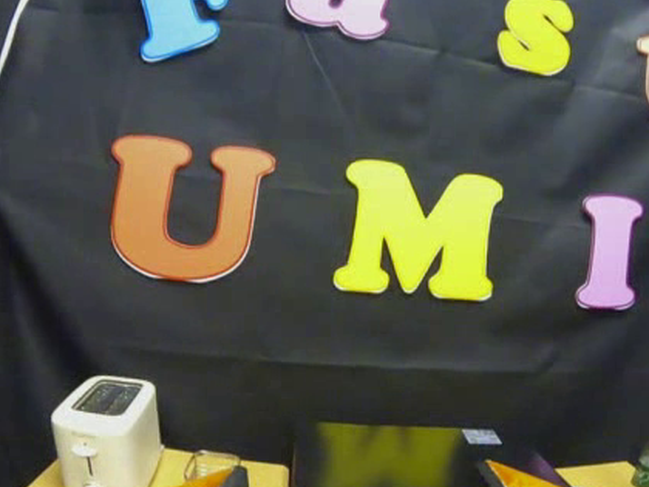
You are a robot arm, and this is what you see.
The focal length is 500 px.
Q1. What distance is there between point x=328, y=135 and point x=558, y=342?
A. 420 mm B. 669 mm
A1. B

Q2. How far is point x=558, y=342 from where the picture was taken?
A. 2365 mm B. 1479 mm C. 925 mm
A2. C

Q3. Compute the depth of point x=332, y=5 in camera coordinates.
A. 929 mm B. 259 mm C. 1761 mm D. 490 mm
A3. A

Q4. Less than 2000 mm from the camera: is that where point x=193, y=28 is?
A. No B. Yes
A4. B

